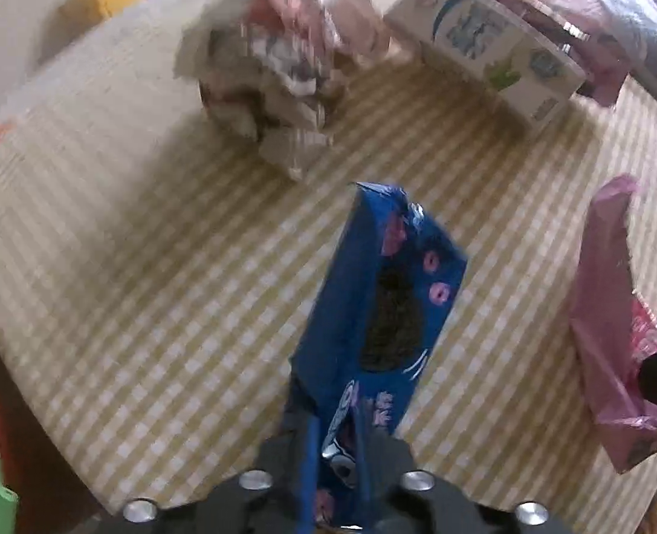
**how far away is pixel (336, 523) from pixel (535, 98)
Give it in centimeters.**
They're about 21.2 centimetres apart.

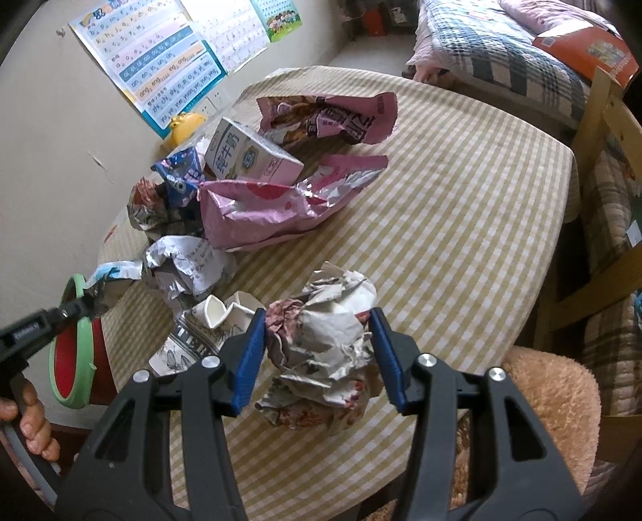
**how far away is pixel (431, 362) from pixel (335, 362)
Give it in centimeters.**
They're about 4.0 centimetres apart.

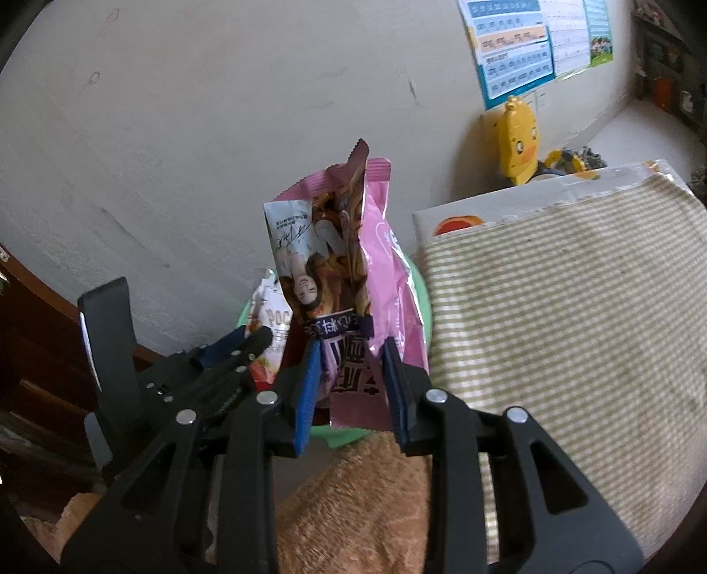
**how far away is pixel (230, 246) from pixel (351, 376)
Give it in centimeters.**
They're about 45.7 centimetres apart.

